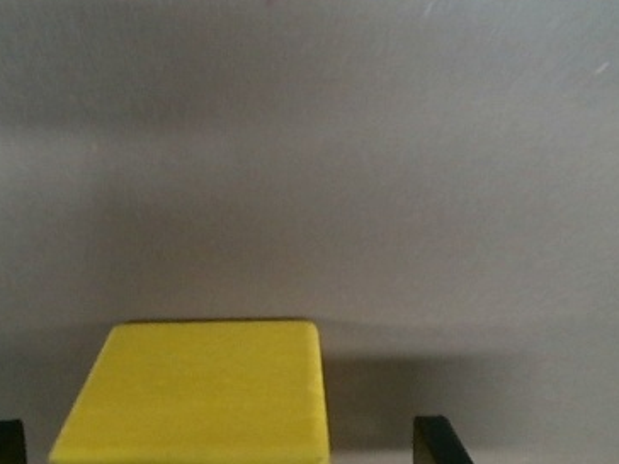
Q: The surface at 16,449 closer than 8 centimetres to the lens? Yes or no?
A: No.
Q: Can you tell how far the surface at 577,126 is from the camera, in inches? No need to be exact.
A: It's 6 inches away.
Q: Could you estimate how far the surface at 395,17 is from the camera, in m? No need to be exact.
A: Somewhere near 0.13 metres.
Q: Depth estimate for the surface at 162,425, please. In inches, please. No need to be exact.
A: That's 5 inches.
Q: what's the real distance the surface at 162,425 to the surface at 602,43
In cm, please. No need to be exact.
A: approx 12 centimetres
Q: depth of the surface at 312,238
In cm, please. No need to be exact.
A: Roughly 15 centimetres.
